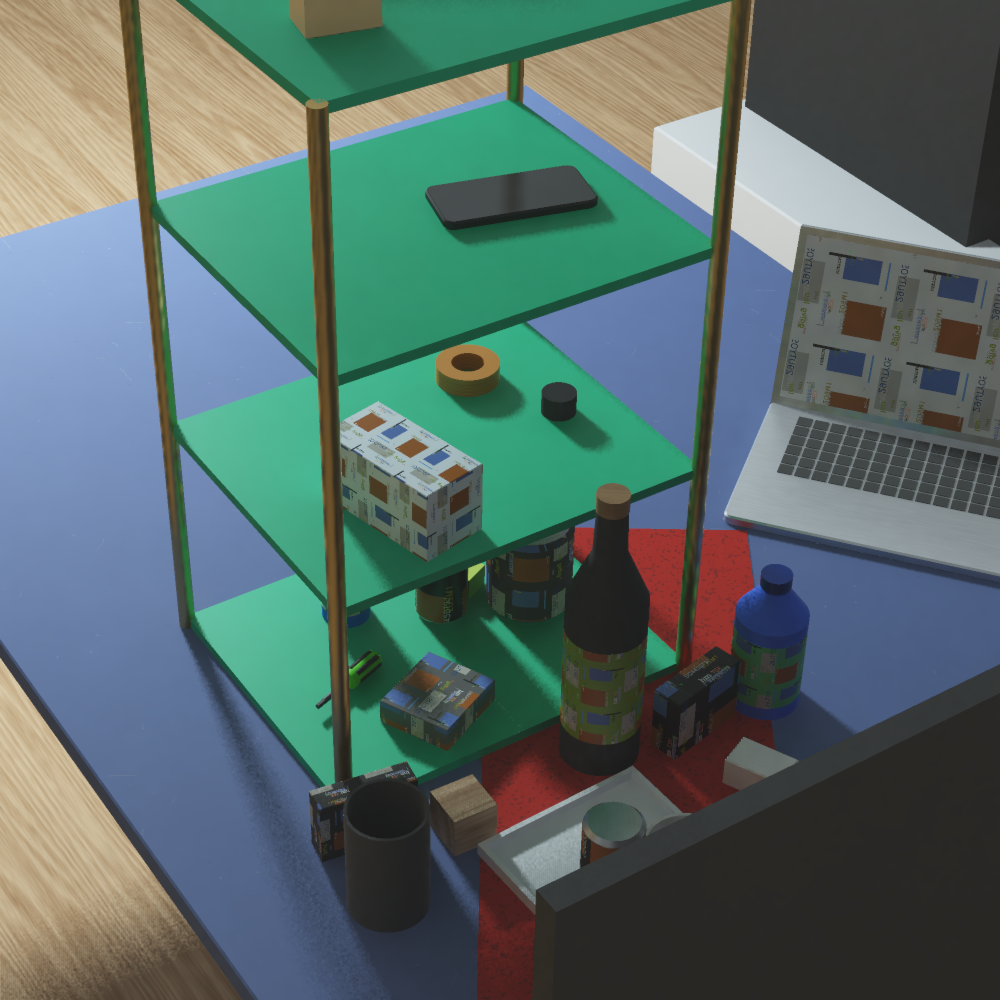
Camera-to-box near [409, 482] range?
1.87 m
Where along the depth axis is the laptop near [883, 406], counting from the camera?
2.47 m
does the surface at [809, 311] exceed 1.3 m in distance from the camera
yes
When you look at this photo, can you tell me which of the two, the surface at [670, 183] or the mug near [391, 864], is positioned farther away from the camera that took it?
the surface at [670, 183]
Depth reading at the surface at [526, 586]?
2.16 m
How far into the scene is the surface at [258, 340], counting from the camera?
2.61 m
